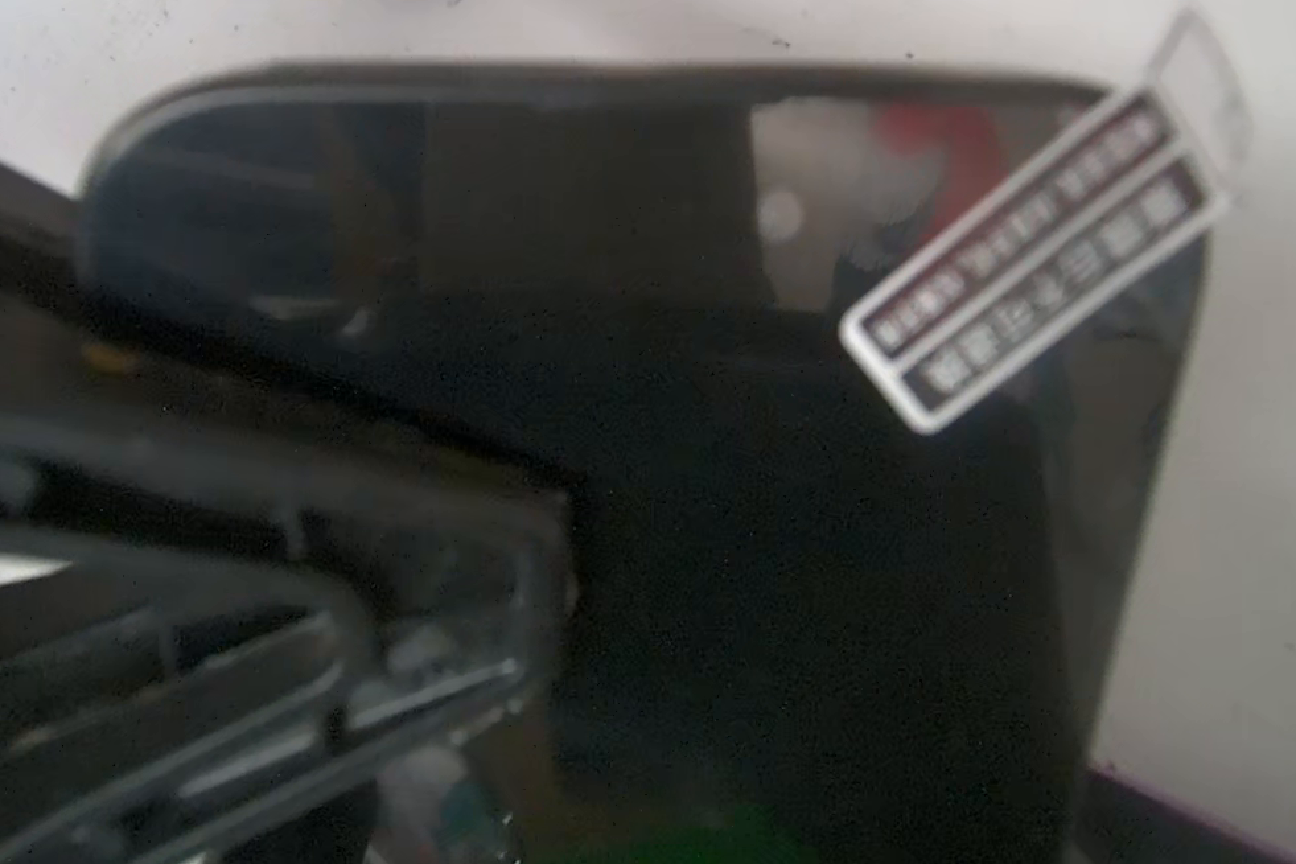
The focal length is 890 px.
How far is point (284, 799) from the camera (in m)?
0.06
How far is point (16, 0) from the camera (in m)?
0.28
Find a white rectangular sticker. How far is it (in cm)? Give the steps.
Pixel: (1113, 198)
Endpoints: (986, 197), (1080, 322)
Size in pixels = √((1080 − 986)² + (322 − 197)²) = 156 px
True size ≈ 1.0 cm
Distance = focal length × true size ÷ size in pixels = 890 × 1.0 ÷ 156 = 5.7 cm
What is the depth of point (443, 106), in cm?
5.4
